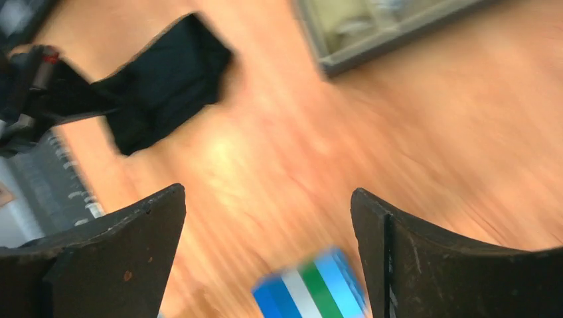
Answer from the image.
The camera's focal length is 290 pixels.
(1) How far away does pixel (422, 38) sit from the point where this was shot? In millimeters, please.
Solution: 271 mm.
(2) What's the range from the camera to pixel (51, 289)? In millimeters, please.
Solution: 61 mm.
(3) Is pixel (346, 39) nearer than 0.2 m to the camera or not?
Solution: Nope.
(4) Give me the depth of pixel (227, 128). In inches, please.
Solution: 13.1 in.
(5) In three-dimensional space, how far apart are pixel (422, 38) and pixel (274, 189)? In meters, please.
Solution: 0.213 m.
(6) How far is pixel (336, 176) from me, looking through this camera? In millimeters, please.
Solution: 300 mm.
